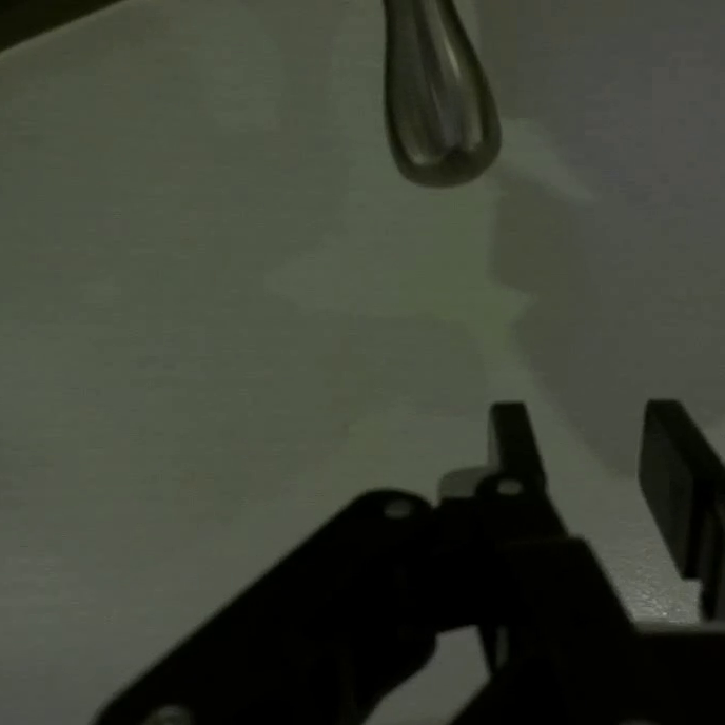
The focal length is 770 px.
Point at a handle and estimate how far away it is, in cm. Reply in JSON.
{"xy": [442, 117], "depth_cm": 17.8}
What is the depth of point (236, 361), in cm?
35.0
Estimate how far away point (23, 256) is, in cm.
35.9
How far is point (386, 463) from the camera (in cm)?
34.3
